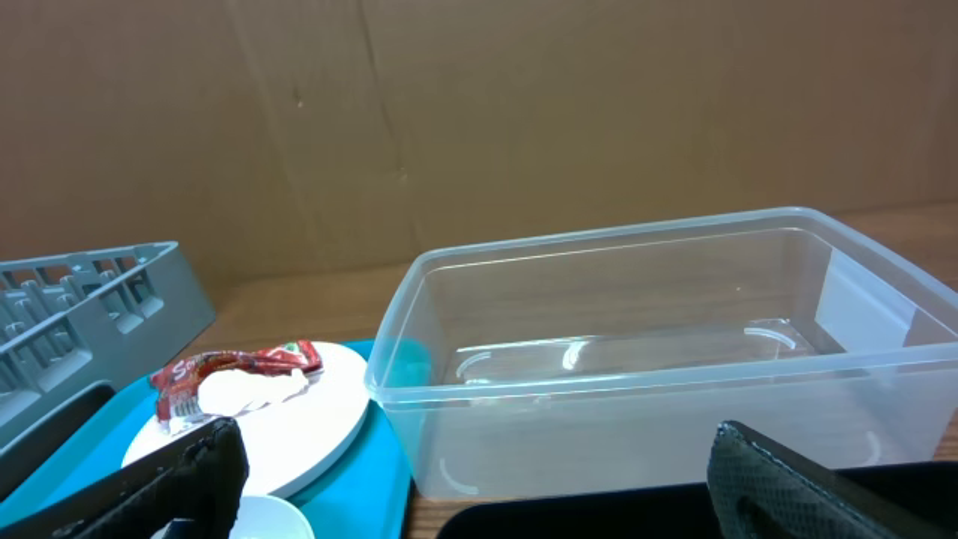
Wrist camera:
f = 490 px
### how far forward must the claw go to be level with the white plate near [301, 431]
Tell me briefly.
Estimated 21.4 centimetres.

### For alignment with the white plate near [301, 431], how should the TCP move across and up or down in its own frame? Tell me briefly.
Go 13.5 centimetres left and 19.9 centimetres down.

